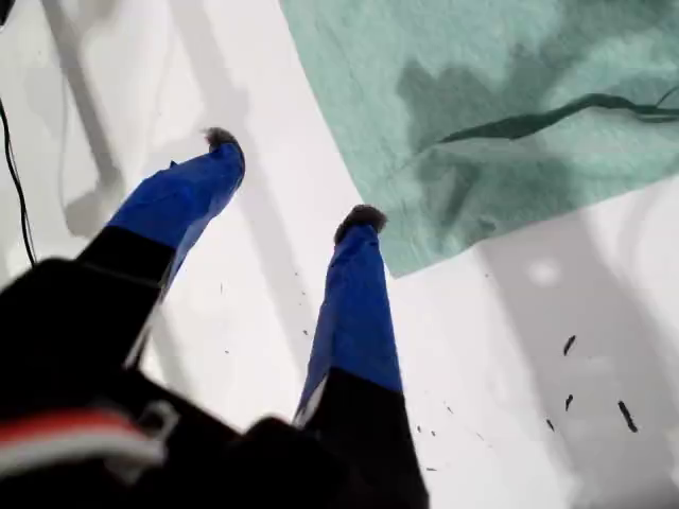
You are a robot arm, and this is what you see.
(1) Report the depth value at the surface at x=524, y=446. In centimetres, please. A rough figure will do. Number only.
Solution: 30
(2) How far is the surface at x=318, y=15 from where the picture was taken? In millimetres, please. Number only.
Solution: 301
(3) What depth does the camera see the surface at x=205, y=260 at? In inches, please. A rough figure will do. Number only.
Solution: 16
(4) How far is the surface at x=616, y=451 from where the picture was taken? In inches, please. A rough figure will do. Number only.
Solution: 11
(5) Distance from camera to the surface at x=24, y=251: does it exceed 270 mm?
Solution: yes
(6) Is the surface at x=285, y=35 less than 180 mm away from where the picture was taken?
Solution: no
